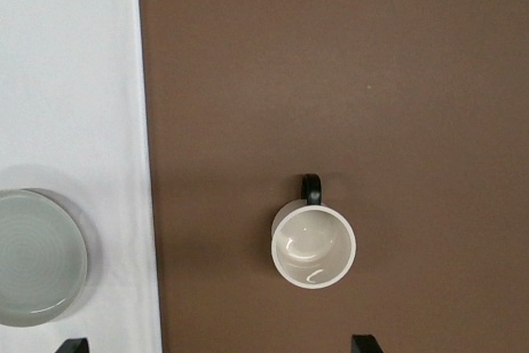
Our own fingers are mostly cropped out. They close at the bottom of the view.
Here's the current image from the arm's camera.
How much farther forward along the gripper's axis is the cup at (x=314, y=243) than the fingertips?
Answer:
0.405 m
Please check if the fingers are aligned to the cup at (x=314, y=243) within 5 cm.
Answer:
nope
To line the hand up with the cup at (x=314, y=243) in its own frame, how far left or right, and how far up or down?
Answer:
right 0.097 m, down 0.066 m
